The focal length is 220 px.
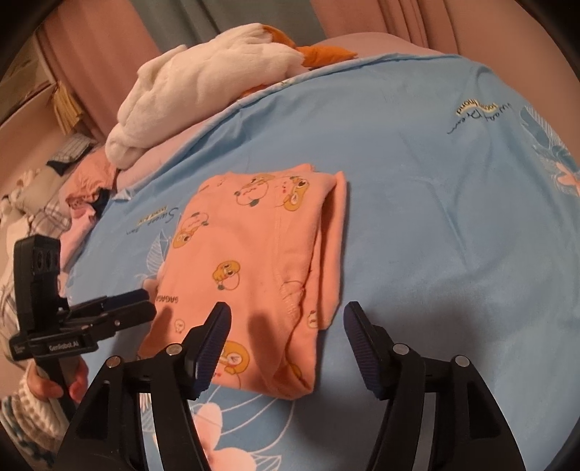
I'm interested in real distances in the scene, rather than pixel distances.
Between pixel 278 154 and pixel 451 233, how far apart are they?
247 millimetres

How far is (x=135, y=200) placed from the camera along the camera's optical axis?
16.86 inches

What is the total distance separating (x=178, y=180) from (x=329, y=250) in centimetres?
36.2

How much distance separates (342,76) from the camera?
0.284 m

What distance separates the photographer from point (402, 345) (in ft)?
0.246

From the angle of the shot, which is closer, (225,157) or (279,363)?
(279,363)

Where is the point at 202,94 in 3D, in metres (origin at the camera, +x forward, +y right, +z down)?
(0.355, -0.180, -0.317)

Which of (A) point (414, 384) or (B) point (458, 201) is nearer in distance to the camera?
(A) point (414, 384)

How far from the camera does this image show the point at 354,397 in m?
0.112

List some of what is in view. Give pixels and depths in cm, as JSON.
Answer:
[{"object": "white plush blanket", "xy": [203, 83], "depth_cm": 33.6}]

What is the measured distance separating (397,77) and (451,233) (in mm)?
281

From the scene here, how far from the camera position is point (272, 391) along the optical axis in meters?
0.114

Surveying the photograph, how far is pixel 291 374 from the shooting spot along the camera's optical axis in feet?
0.392

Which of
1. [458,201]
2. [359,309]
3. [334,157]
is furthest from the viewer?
[334,157]

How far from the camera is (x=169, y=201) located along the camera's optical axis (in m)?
0.372

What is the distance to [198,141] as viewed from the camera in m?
0.366

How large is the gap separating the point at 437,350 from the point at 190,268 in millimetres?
203

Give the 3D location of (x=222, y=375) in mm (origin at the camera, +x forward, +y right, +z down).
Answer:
(132, -47, 88)
